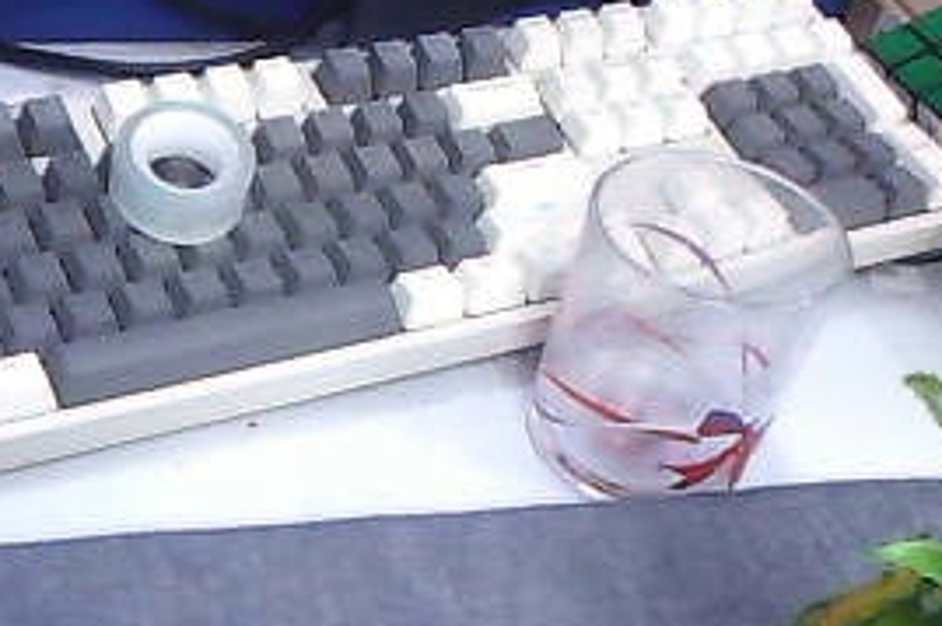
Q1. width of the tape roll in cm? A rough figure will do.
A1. 5 cm

